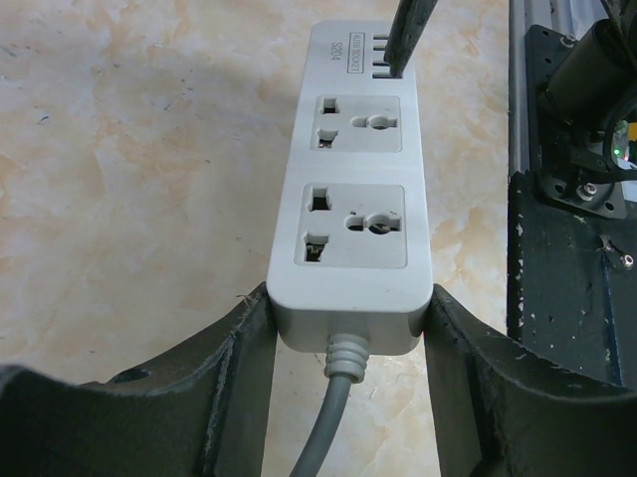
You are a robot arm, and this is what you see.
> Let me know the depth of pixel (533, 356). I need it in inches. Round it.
3
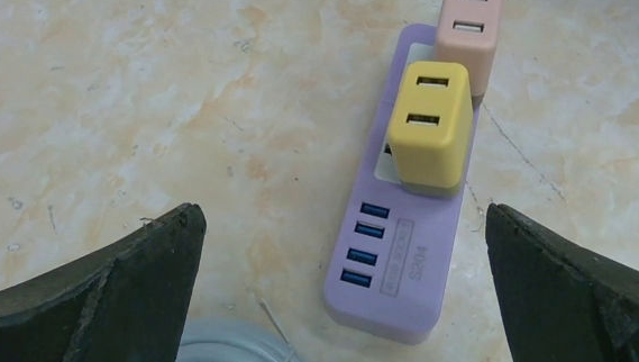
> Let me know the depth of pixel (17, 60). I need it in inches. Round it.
12
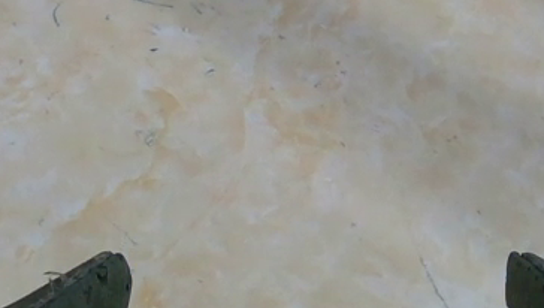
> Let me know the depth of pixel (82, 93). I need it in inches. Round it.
14
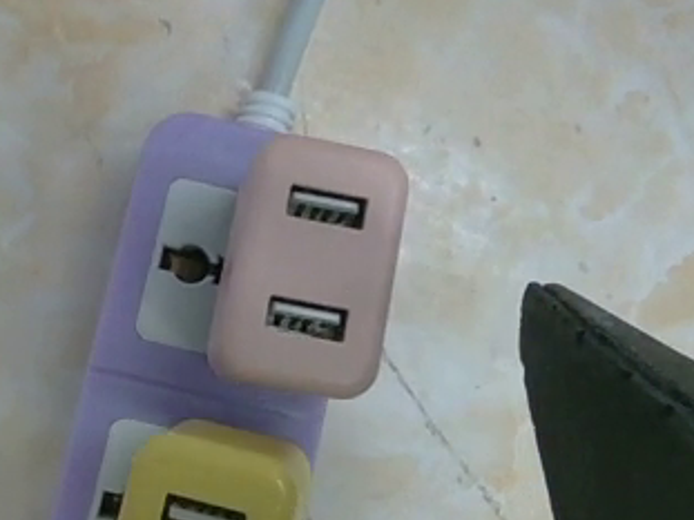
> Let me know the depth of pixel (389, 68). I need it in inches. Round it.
9
